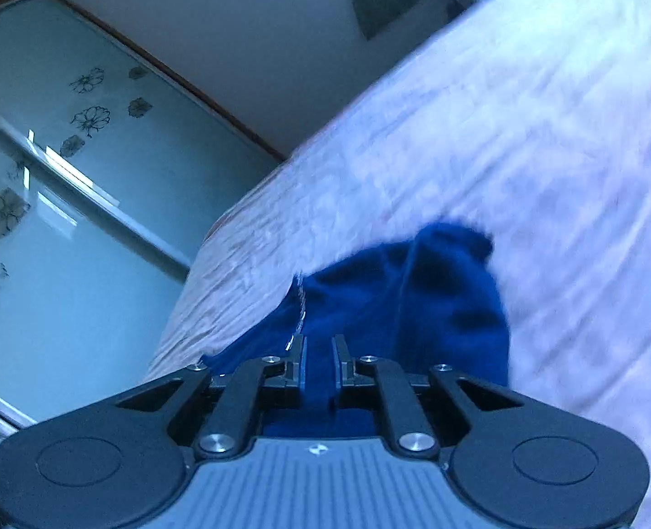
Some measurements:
Tell me the distance from the viewpoint to the sweater at (413,286). In millimetres, please. -> Around 175 mm
Tell me which of the spot at pixel (534,245) and the spot at pixel (317,204) sits nearer to the lens. -> The spot at pixel (534,245)
The sweater at (413,286) and the spot at pixel (288,98): distance (millimetres)? -> Around 1455 mm
what is distance of the spot at pixel (275,11) to the camera
In millimetres, please. -> Around 1086 mm
Depth to the spot at pixel (473,317), please. In millimetres, please. -> Around 145 mm
What's the camera depth reading for the spot at pixel (288,98) (millimetres)? -> Around 1399 mm
